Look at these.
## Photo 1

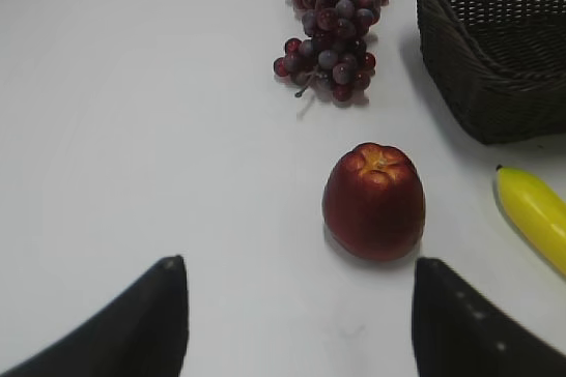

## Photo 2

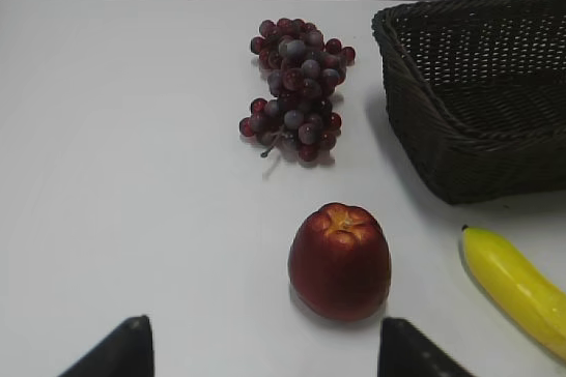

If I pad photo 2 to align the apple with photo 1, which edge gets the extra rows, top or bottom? bottom
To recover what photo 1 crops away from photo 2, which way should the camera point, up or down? up
